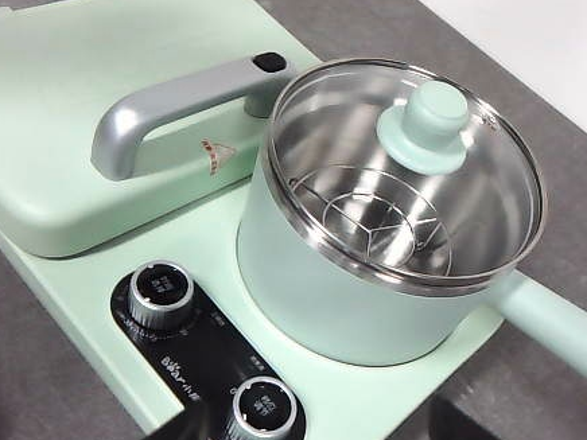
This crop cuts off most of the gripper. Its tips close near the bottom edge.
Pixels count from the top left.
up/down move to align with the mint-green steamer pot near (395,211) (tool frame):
Down: 3.0 cm.
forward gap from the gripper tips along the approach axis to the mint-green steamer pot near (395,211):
26.6 cm.
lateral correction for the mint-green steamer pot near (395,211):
Right.
